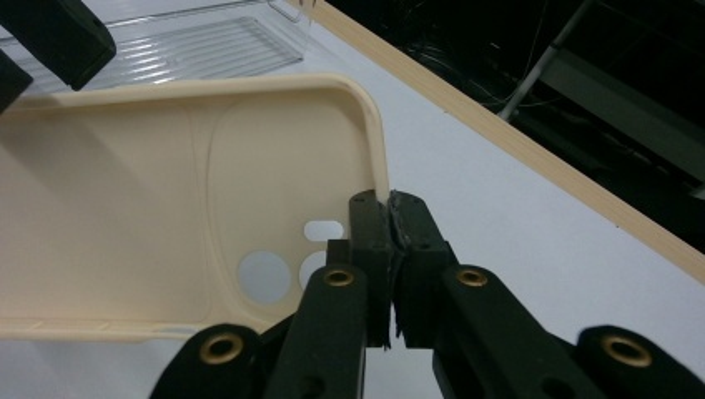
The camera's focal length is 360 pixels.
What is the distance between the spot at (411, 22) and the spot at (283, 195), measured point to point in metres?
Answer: 1.92 m
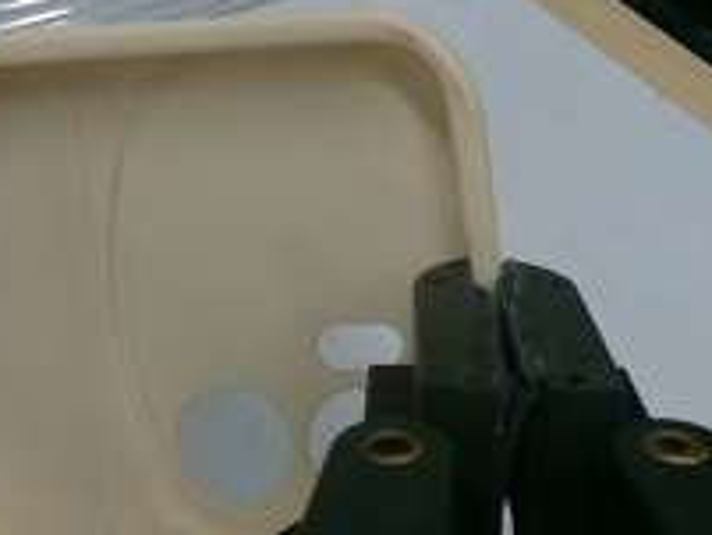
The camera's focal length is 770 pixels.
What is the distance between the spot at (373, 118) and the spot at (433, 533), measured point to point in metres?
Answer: 0.07 m
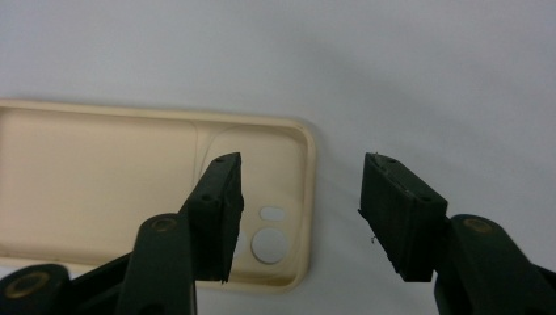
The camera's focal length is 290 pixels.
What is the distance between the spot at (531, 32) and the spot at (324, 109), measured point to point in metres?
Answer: 0.11 m
